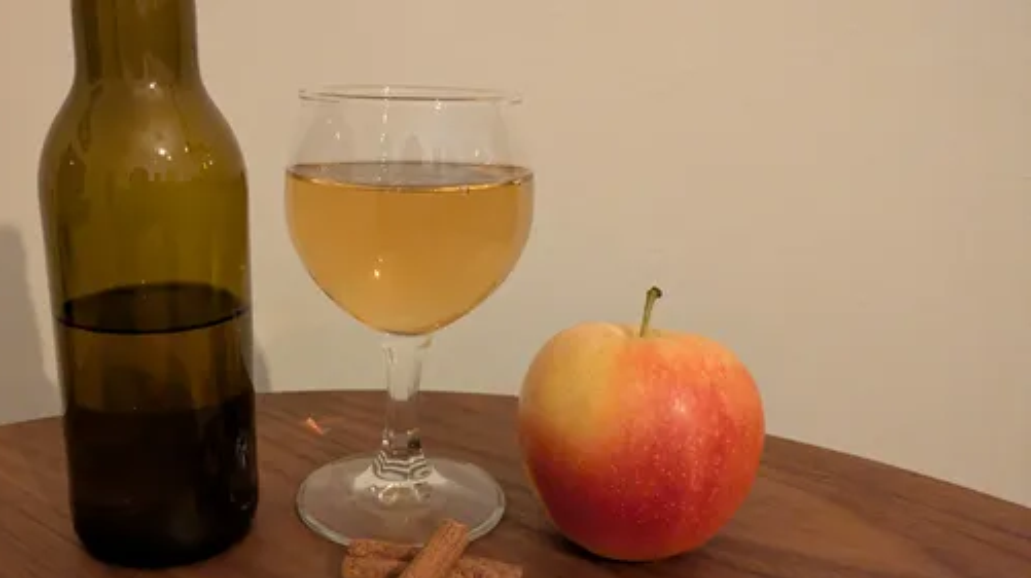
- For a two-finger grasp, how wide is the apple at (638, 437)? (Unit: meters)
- 0.073m
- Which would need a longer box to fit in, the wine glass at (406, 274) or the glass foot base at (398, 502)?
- the wine glass
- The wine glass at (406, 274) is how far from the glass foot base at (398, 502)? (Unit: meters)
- 0.077m
